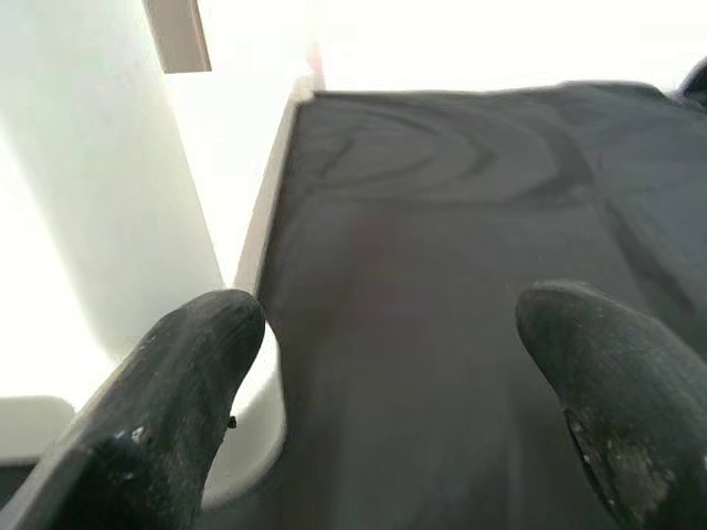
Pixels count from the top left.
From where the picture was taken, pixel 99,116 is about eight centimetres away.
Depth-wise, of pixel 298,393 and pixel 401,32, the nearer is pixel 298,393.
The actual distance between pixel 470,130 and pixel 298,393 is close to thirty-one centimetres.
